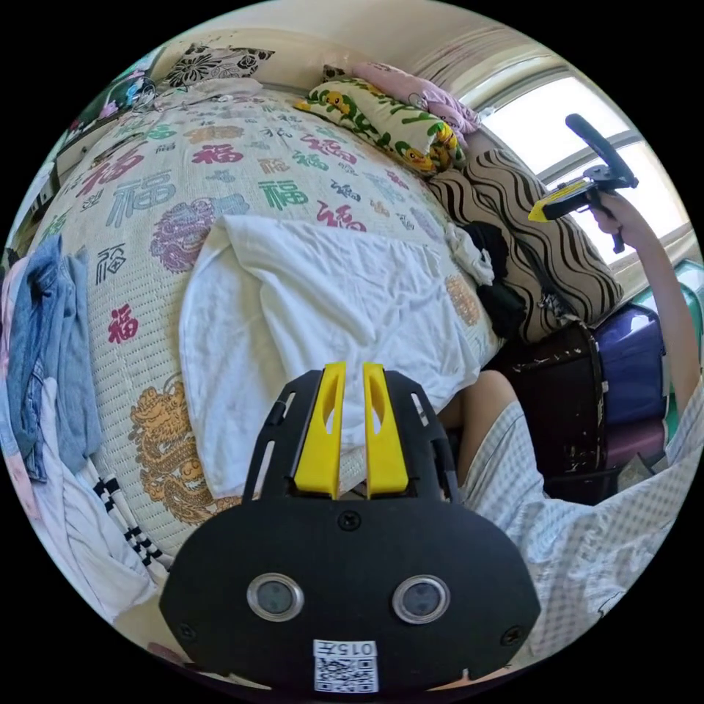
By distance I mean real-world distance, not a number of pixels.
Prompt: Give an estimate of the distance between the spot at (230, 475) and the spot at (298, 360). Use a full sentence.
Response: A string stretched from the spot at (230, 475) to the spot at (298, 360) would measure 15.9 centimetres.

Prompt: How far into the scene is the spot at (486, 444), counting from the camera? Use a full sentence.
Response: Seen from the camera, the spot at (486, 444) lies at a depth of 38.9 centimetres.

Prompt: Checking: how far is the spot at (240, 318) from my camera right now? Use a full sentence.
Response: In this image, the depth of the spot at (240, 318) is roughly 23.4 centimetres.

